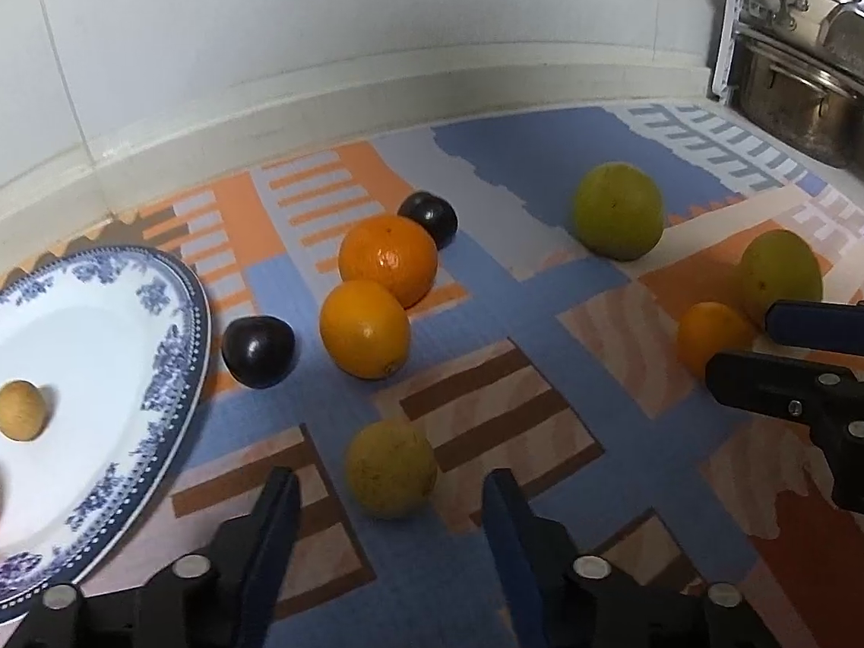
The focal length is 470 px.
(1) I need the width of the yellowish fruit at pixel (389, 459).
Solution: ~0.025m
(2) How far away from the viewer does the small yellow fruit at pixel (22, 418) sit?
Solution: ~0.149m
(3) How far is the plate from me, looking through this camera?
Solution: ~0.199m
